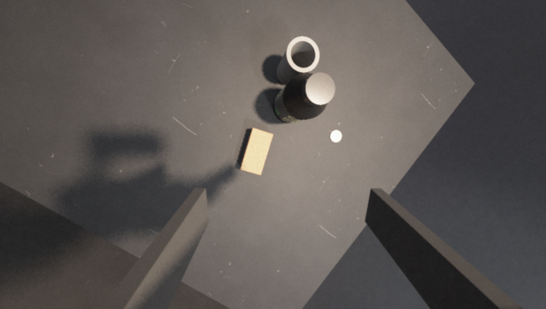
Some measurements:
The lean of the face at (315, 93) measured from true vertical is 90°.
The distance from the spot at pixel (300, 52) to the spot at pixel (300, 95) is 99 millimetres.
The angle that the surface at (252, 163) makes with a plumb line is 90°.
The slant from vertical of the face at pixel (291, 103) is 28°.
